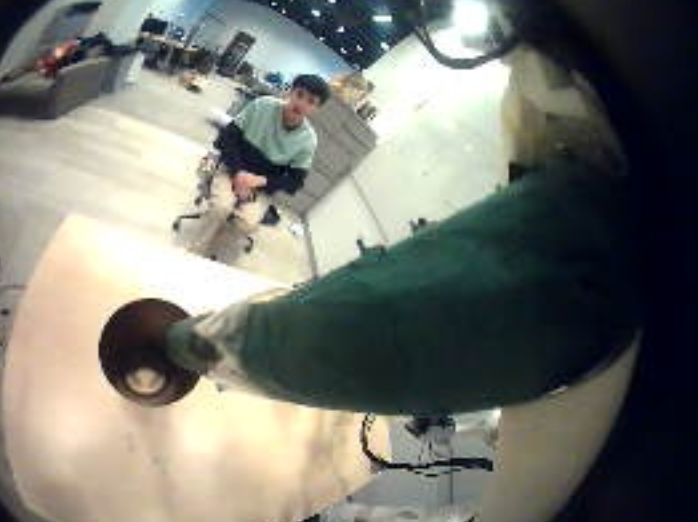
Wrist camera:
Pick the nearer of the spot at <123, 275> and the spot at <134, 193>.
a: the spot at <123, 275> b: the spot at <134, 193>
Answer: a
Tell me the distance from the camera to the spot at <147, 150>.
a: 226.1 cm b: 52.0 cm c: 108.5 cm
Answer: c
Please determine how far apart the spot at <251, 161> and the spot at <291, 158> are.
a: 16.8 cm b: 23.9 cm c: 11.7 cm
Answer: b
